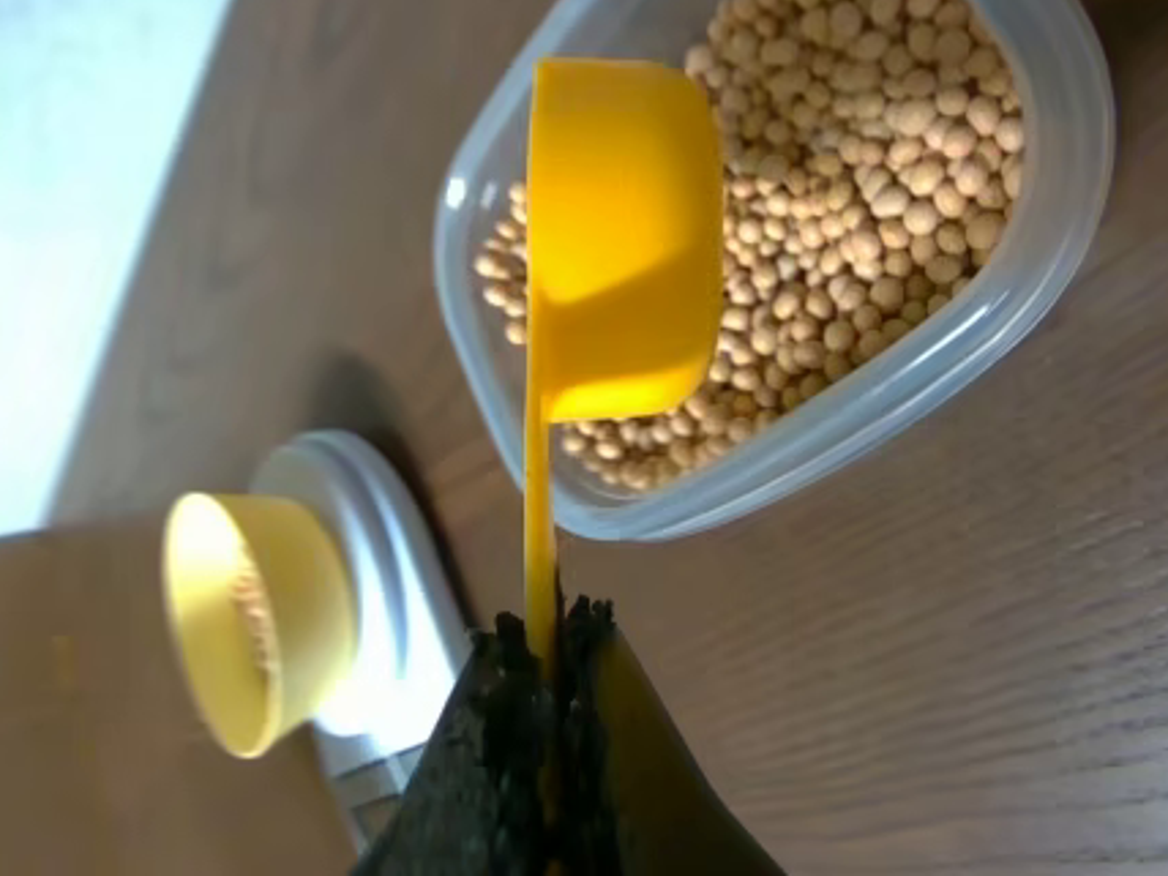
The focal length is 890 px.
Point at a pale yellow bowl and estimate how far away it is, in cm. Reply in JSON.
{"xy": [274, 577], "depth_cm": 36.1}
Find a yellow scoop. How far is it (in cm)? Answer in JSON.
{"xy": [626, 197], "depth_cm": 11.5}
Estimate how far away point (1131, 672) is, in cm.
19.5
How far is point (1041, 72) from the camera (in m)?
0.13
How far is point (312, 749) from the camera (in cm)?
53.5
